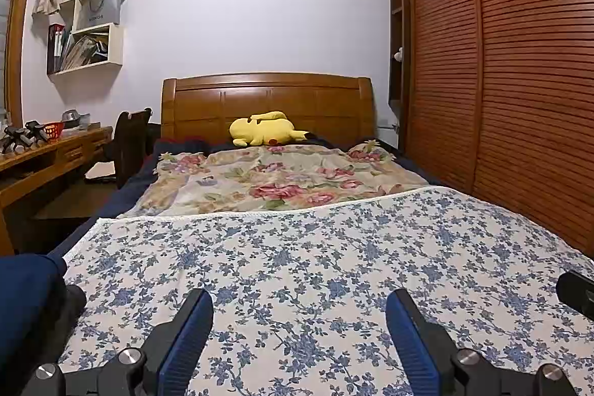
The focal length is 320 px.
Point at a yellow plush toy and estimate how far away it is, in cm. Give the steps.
Position in the image: (271, 128)
Edges: (231, 135), (293, 125)
Span in the image = sqrt((293 - 231)^2 + (135 - 125)^2) = 63 px
Actual span ≈ 37.1 cm
Depth = focal length * actual span / span in the image = 320 * 37.1 / 63 = 188.4 cm
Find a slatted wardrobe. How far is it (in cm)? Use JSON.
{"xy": [516, 96], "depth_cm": 87.7}
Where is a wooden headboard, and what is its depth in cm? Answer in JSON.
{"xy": [327, 105], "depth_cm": 198.4}
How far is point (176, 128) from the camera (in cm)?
186.1
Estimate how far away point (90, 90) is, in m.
1.760
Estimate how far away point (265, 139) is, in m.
1.776
